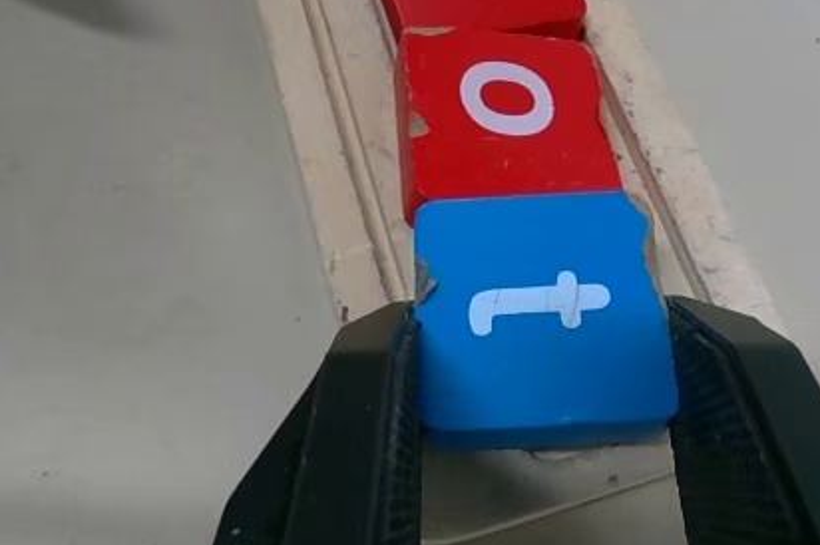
1. Do you know how wide the blue tile located at x=544, y=345 is?
About 2.8cm.
2. How much distance separates the camera from the blue tile located at x=544, y=345?
About 8.8cm.
